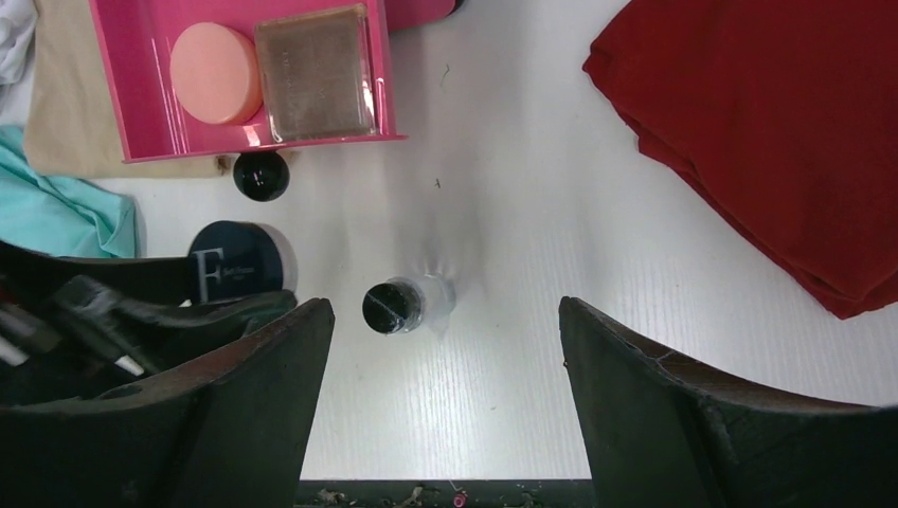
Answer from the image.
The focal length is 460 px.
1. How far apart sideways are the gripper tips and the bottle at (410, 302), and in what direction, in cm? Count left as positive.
+1.9
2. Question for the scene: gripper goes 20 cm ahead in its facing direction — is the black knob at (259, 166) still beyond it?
no
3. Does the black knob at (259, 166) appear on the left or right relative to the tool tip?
left
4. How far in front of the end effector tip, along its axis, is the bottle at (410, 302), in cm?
6.5
